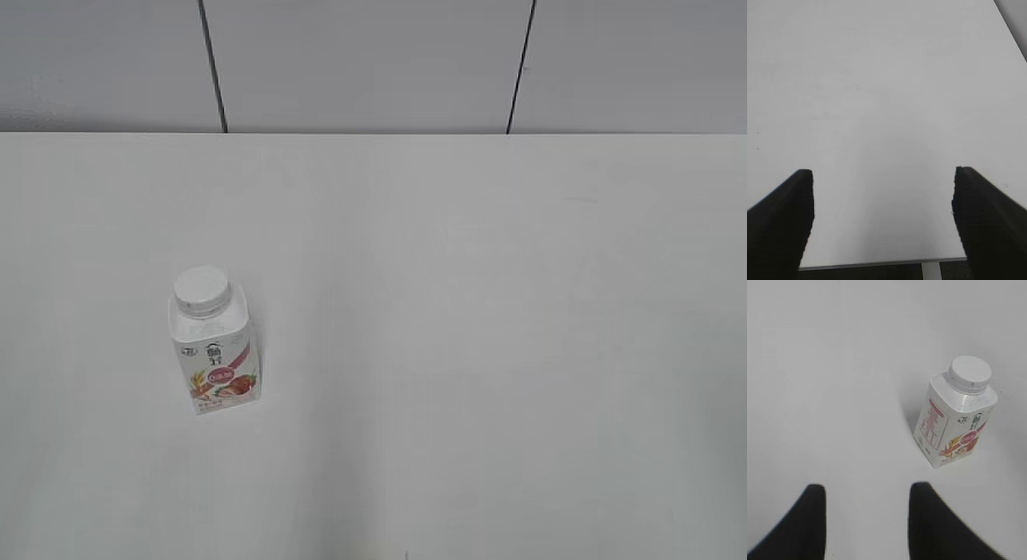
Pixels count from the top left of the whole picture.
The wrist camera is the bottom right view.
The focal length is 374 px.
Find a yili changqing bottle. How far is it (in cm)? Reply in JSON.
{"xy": [954, 416], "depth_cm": 36.7}
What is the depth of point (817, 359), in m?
0.535
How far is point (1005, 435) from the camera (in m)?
0.451
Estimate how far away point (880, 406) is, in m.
0.476
